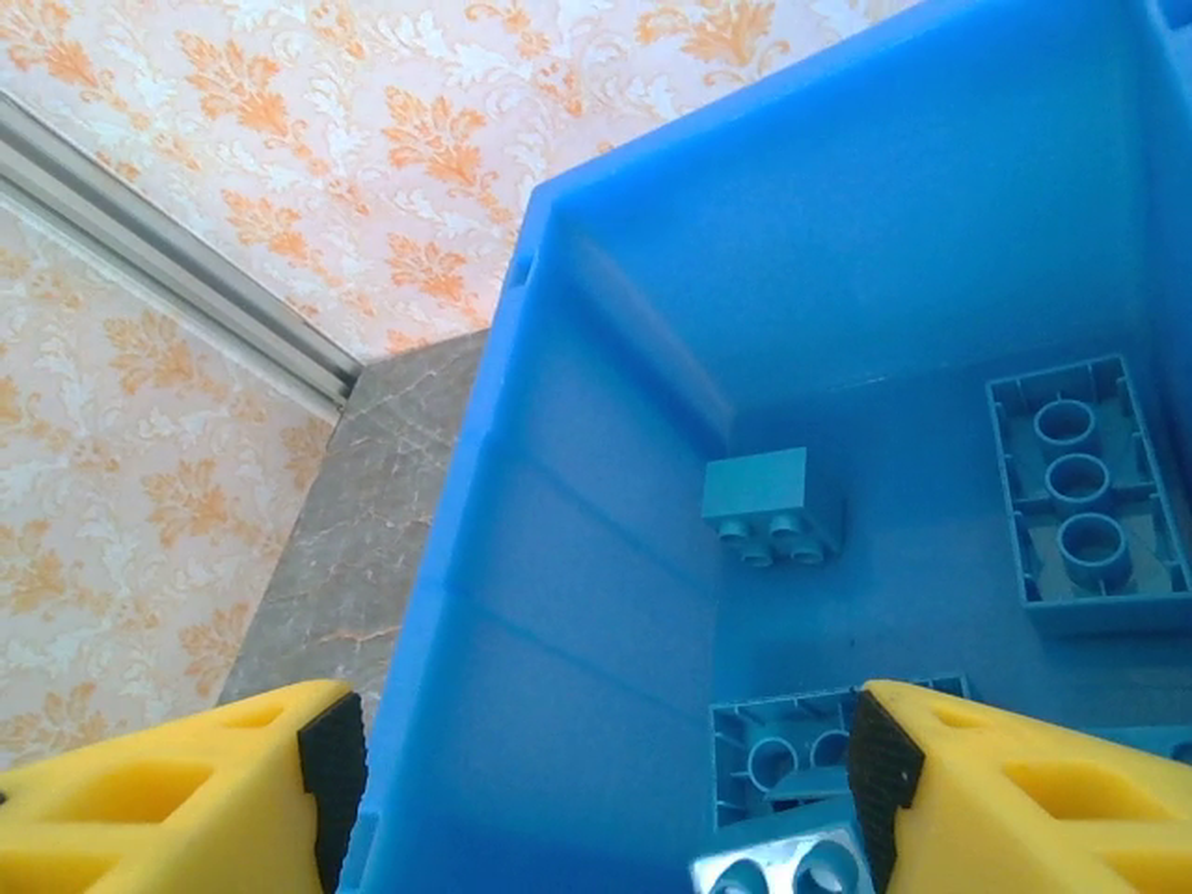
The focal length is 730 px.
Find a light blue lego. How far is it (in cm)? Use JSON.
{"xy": [772, 511], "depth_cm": 20.2}
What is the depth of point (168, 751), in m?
0.071
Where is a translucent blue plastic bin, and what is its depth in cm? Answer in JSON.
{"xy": [941, 209], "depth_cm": 17.7}
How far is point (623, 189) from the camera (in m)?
0.191
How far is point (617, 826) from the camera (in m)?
0.168
